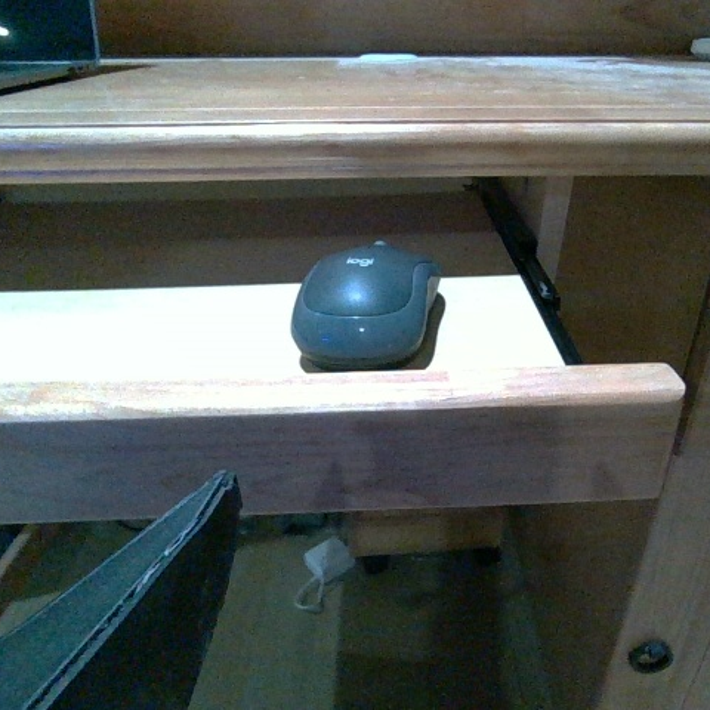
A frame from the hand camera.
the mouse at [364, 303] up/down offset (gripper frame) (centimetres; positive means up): -2.7
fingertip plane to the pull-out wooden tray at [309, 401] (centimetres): 8.7
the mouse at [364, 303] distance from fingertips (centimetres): 14.4
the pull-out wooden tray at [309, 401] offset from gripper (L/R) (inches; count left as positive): 1.9
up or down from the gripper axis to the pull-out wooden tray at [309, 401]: down
